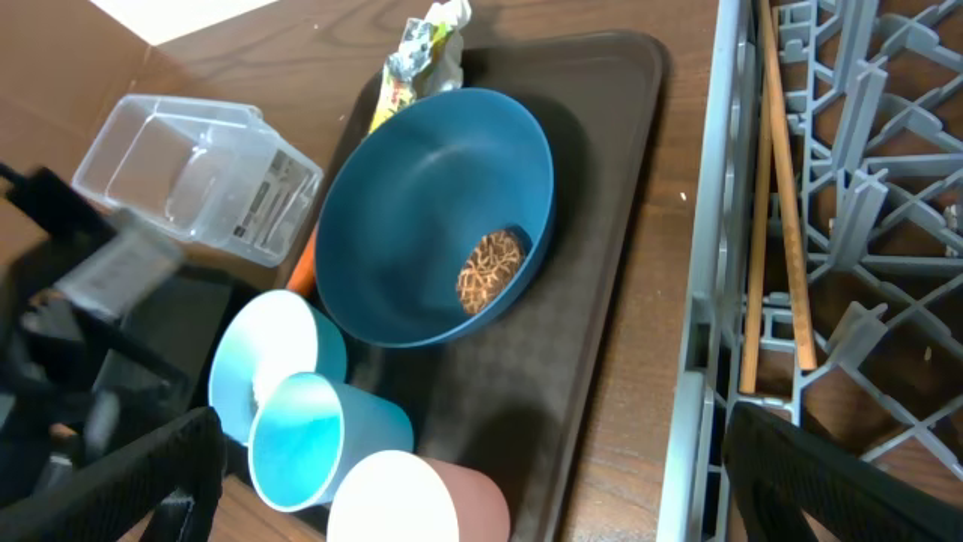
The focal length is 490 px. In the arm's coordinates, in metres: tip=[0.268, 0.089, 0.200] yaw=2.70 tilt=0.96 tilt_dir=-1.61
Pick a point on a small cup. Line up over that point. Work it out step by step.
Small cup: at (410, 499)
Spot straight below the gripper: (665, 474)
Offset right in the picture ~ -0.105 m
Offset up in the picture ~ -0.013 m
Picture right, in the arm's axes = (cos(yaw), sin(yaw)) = (cos(2.70), sin(2.70)) = (-0.904, 0.427)
Picture up, in the arm's axes = (-sin(yaw), cos(yaw)) = (-0.427, -0.904)
Move = offset right * picture right + offset up * picture up = -0.105 * (-0.904, 0.427) + (-0.013) * (-0.427, -0.904) = (0.100, -0.033) m
New position = tip + move = (0.268, 0.089) + (0.100, -0.033) = (0.368, 0.056) m
Distance to move = sqrt(0.100**2 + (-0.033)**2) = 0.105 m
Lined up to begin with (within 0.02 m)? 0.105 >= 0.02, so no
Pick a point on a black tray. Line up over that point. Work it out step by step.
Black tray: at (489, 390)
Spot straight below the gripper: (665, 474)
Offset right in the picture ~ -0.105 m
Offset up in the picture ~ 0.052 m
Picture right, in the arm's axes = (cos(yaw), sin(yaw)) = (cos(2.70), sin(2.70)) = (-0.904, 0.427)
Picture up, in the arm's axes = (-sin(yaw), cos(yaw)) = (-0.427, -0.904)
Move = offset right * picture right + offset up * picture up = -0.105 * (-0.904, 0.427) + 0.052 * (-0.427, -0.904) = (0.073, -0.092) m
New position = tip + move = (0.268, 0.089) + (0.073, -0.092) = (0.341, -0.003) m
Distance to move = sqrt(0.073**2 + (-0.092)**2) = 0.117 m
Lined up to begin with (within 0.02 m)? 0.117 >= 0.02, so no
